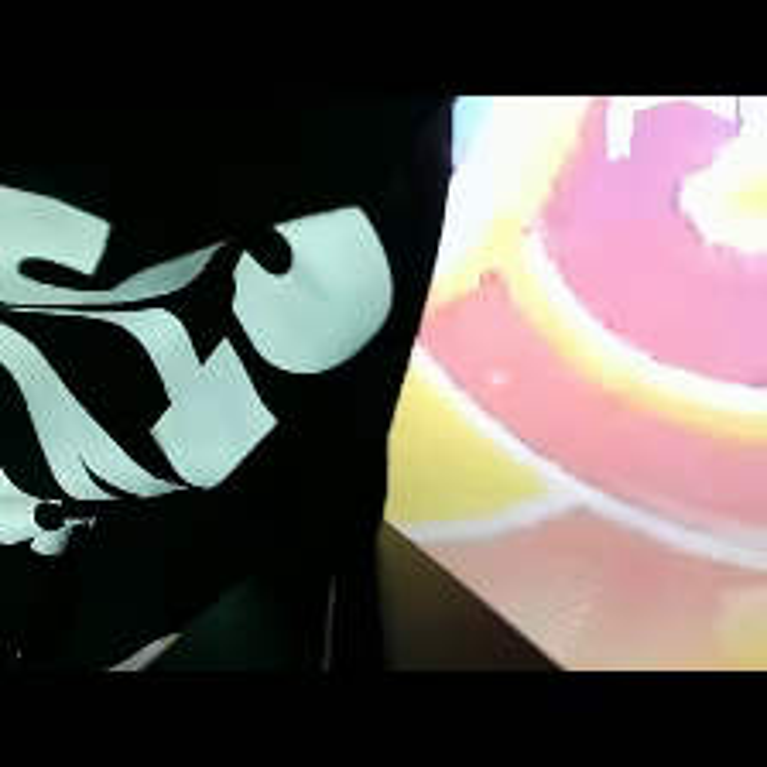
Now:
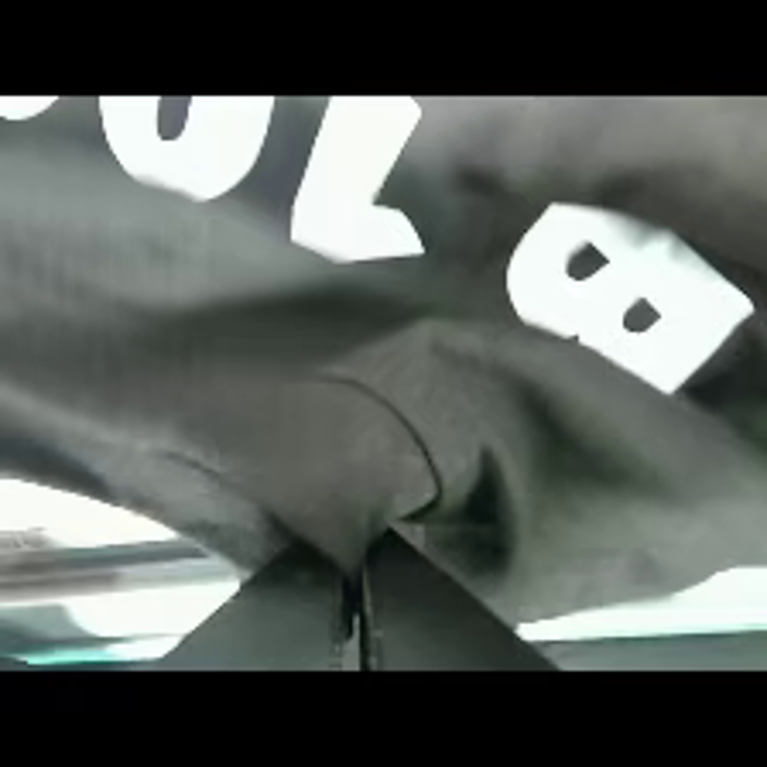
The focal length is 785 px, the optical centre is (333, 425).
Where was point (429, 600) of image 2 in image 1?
on the gripper
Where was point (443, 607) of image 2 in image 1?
on the gripper
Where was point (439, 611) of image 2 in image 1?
on the gripper
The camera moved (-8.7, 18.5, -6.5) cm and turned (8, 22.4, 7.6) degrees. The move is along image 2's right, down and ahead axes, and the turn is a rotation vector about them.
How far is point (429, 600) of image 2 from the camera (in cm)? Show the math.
Same point in image 1: it moves with the camera, so can't triangulate
Estimated depth ≈ 14.7 cm
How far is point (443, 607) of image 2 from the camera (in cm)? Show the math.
Same point in image 1: it moves with the camera, so can't triangulate
Estimated depth ≈ 14.4 cm
